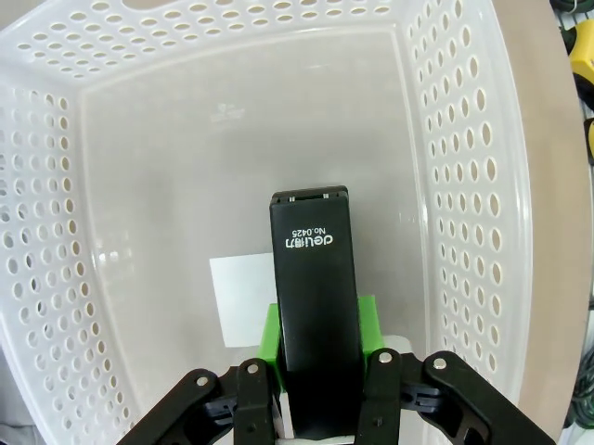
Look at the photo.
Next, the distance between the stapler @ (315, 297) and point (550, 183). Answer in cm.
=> 15.5 centimeters
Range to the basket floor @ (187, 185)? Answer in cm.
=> 16.4 centimeters
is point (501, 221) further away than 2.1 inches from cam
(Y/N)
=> Y
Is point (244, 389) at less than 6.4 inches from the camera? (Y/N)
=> Y
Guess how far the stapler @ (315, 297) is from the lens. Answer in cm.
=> 11.2 centimeters
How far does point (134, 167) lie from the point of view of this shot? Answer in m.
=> 0.164 meters
